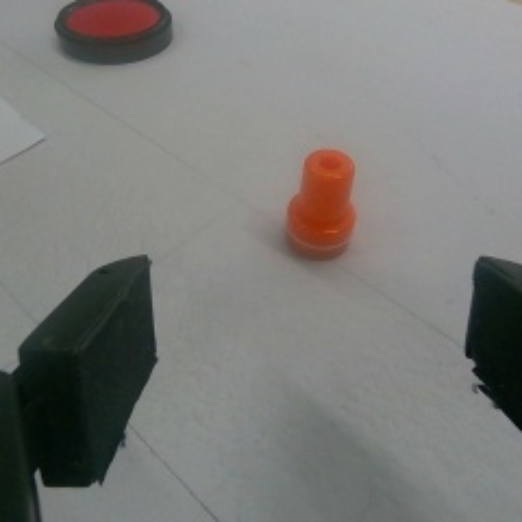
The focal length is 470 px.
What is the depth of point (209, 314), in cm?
16.5
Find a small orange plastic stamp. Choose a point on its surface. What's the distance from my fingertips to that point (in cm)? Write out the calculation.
Where the fingertips would meet: pixel (306, 288), depth ≈ 11.2 cm
Small orange plastic stamp: pixel (322, 203), depth ≈ 16.7 cm
Ahead = object depth - fingertip depth = 16.7 - 11.2 = 5.5 cm
Right of the fingertips ≈ 1.0 cm
Down from the fingertips ≈ -2.7 cm
Distance = √(ahead² + right² + down²) = √(5.5² + 1.0² + (-2.7)²) = 6.2 cm
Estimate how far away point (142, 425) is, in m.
0.140
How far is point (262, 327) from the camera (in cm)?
16.3
